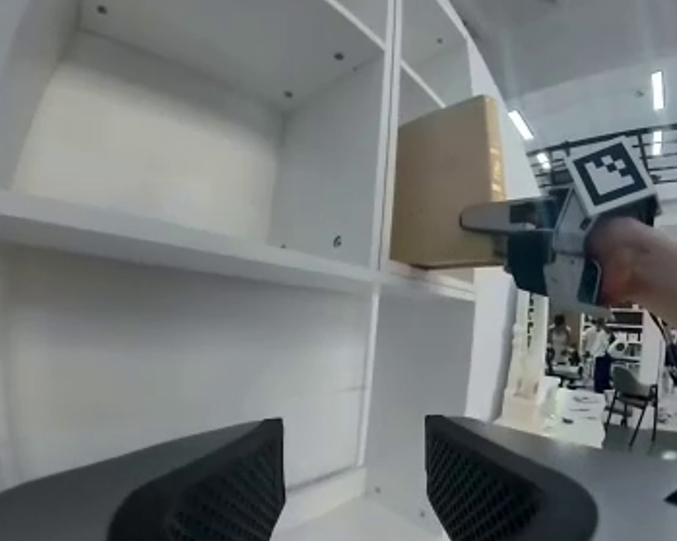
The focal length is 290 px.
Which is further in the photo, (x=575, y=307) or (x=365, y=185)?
(x=365, y=185)

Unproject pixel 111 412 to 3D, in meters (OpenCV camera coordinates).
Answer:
(-0.342, 0.210, 0.354)

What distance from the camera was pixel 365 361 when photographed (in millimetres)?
696

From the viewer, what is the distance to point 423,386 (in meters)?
0.575

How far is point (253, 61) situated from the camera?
1.291 ft

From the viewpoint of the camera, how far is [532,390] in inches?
45.64

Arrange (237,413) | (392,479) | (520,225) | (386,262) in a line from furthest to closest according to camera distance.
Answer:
1. (392,479)
2. (237,413)
3. (386,262)
4. (520,225)

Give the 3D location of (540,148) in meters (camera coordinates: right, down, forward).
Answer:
(3.720, -2.300, 4.518)

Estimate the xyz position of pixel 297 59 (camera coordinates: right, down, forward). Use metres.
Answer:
(-0.065, -0.318, 0.385)

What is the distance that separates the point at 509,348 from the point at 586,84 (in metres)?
5.631

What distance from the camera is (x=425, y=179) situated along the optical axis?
369 millimetres

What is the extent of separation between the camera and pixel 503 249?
0.299m

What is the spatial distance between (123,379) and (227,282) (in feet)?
0.741

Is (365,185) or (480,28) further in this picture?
(480,28)

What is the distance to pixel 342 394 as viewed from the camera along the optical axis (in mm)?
644

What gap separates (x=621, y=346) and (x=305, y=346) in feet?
21.582

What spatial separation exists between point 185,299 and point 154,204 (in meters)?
0.153

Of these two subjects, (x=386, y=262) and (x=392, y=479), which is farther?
(x=392, y=479)

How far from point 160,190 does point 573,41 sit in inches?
238.76

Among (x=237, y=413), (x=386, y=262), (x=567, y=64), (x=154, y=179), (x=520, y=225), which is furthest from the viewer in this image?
(x=567, y=64)

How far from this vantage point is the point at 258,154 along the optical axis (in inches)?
19.69

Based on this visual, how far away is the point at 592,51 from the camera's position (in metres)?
3.119

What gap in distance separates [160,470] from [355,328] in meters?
0.635
